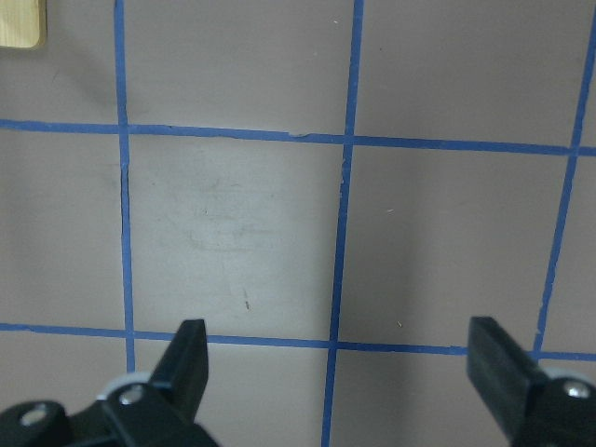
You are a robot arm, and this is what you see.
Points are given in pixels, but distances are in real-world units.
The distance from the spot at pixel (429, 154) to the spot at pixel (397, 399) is twenty-nine centimetres.
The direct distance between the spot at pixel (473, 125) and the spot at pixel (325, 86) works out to sixteen centimetres.
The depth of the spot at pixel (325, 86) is forty-five centimetres.
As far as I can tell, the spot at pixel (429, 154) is forty-six centimetres from the camera.
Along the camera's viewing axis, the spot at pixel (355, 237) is forty-eight centimetres out.
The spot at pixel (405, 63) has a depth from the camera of forty-four centimetres.
